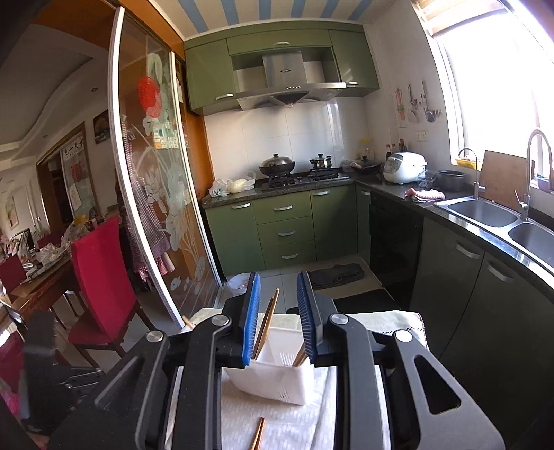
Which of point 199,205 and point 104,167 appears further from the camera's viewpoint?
point 104,167

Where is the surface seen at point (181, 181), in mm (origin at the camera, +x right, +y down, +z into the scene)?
(-662, -333, 1383)

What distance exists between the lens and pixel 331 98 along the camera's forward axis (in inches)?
73.78

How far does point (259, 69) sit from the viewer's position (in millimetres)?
1731

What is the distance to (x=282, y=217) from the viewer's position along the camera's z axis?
174.3cm

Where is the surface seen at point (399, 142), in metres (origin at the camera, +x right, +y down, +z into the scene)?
(1.097, -0.764, 1.550)

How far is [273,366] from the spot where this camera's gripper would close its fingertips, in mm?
160

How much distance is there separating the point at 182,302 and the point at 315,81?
2.29 m

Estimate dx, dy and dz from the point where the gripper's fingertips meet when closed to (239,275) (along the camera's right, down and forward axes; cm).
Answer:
(-29.5, 35.0, 157.9)

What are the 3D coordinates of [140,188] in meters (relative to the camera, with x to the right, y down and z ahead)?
(-0.646, -0.192, 0.860)

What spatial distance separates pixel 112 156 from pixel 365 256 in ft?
9.97

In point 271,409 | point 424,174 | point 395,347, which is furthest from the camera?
point 424,174

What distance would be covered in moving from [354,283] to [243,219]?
1.04m

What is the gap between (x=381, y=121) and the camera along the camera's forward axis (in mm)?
1711

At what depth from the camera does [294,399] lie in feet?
0.86

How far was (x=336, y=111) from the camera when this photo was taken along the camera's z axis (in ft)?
6.35

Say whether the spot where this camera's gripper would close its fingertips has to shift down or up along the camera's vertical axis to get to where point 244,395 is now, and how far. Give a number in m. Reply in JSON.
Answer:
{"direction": "down", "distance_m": 0.277}

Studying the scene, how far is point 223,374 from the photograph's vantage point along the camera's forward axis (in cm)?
35.8

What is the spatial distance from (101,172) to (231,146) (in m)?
1.82

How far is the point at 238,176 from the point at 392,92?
1.74 metres

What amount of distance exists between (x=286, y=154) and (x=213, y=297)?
4.974ft

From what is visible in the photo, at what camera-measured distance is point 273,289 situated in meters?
1.78

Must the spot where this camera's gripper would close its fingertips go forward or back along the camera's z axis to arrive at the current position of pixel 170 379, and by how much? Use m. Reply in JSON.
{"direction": "back", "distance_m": 0.070}

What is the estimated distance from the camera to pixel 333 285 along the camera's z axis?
5.473 ft

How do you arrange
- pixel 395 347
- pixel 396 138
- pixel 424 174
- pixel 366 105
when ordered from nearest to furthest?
1. pixel 395 347
2. pixel 424 174
3. pixel 396 138
4. pixel 366 105

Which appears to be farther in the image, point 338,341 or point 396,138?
point 396,138

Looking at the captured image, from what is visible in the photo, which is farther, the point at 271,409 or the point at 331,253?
the point at 331,253
